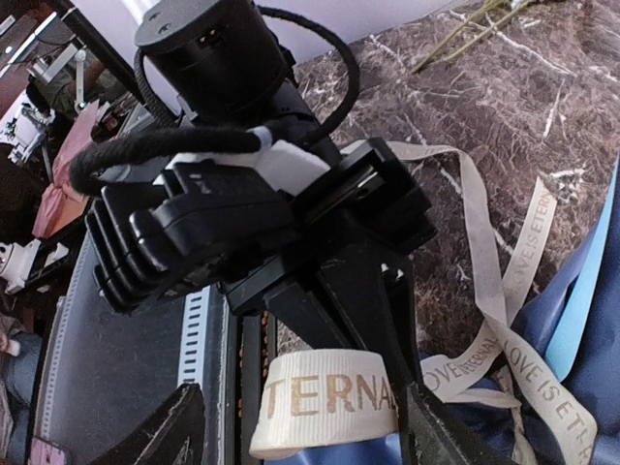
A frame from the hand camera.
**Depth estimate for the point at x=497, y=26, please.**
15.5 inches.

**Which is closer: the point at x=231, y=170, the point at x=66, y=405?**
The point at x=231, y=170.

**What's the as-the-crow-flies distance from the point at x=517, y=258 to the point at x=497, y=26?**
16.0 inches.

